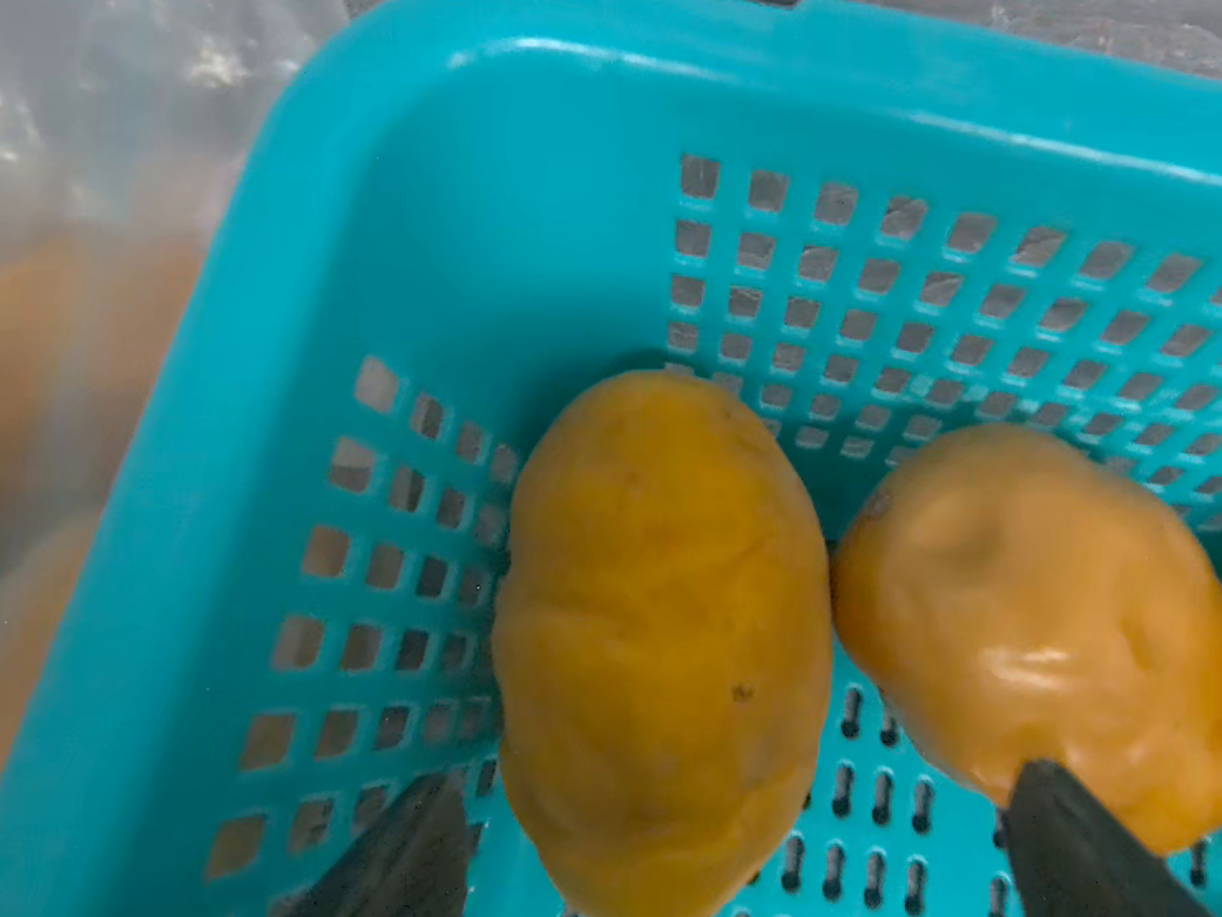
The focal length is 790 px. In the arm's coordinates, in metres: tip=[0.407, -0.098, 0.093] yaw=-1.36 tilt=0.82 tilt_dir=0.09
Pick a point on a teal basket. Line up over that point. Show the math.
Teal basket: pixel (912, 224)
Spot straight below the gripper: (710, 793)
Gap right in the image ≈ 0.031 m
Gap up in the image ≈ 0.079 m
Image right, in the arm's axes = (cos(yaw), sin(yaw)) = (cos(-1.36), sin(-1.36)) = (0.209, -0.978)
Image up, in the arm's axes = (-sin(yaw), cos(yaw)) = (0.978, 0.209)
Move = gap right * image right + gap up * image up = 0.031 * (0.209, -0.978) + 0.079 * (0.978, 0.209) = (0.084, -0.014) m
Goal = tip + move = (0.407, -0.098) + (0.084, -0.014) = (0.491, -0.112) m
Distance to move = sqrt(0.084^2 + (-0.014)^2) = 0.085 m
Lined up already (within 0.02 m)? 0.085 >= 0.02, so no
